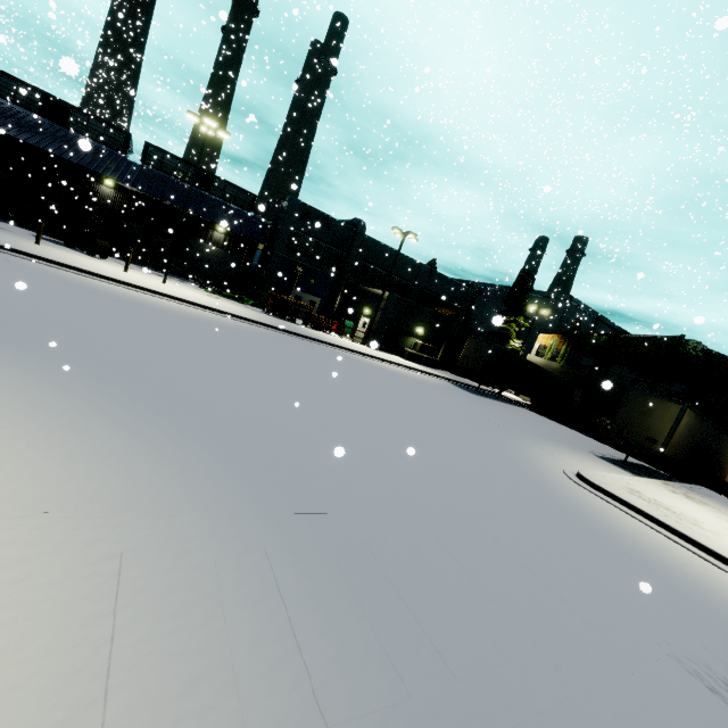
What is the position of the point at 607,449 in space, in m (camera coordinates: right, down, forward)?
(16.51, 5.81, 24.62)

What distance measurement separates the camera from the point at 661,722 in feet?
12.5

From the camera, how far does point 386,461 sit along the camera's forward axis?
811cm

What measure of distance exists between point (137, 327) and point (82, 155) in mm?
25897

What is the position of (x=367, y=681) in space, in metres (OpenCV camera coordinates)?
(0.03, 2.70, 3.09)

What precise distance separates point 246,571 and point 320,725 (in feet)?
4.92

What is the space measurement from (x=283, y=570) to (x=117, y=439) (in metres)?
3.15

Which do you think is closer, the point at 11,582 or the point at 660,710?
the point at 11,582

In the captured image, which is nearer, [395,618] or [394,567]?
[395,618]

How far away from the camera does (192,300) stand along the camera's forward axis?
64.7 ft

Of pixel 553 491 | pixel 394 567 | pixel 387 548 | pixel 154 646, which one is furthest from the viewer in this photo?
pixel 553 491

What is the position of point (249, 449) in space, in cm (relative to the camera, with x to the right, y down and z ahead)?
(-198, 149, 632)

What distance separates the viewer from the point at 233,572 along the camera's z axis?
145 inches

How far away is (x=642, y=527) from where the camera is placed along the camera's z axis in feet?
33.7

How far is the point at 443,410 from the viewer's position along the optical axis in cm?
1680

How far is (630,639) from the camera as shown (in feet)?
16.4

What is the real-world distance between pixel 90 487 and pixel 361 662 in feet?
11.2

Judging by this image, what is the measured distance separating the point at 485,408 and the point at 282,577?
797 inches

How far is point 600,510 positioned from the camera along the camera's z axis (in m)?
10.4

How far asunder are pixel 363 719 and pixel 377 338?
1135 inches

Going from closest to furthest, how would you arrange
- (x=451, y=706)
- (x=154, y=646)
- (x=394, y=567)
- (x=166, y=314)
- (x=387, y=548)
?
(x=154, y=646) → (x=451, y=706) → (x=394, y=567) → (x=387, y=548) → (x=166, y=314)

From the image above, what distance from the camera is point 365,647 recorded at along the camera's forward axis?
3.40 metres
